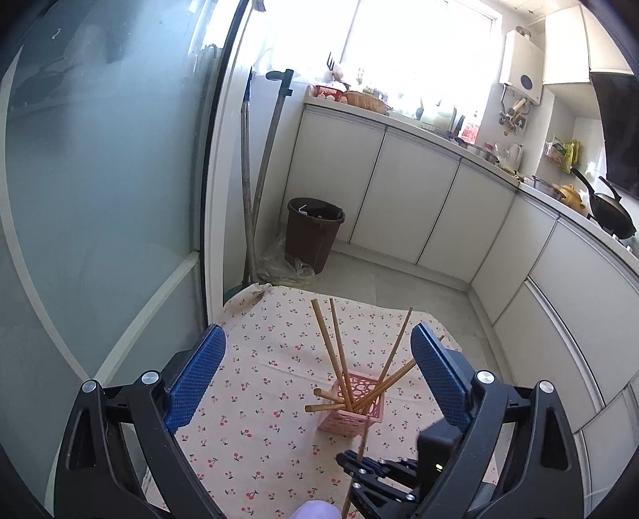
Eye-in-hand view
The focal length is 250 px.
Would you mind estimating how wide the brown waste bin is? around 21.4 cm
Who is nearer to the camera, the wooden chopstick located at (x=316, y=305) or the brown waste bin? the wooden chopstick
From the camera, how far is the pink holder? around 30.8 cm
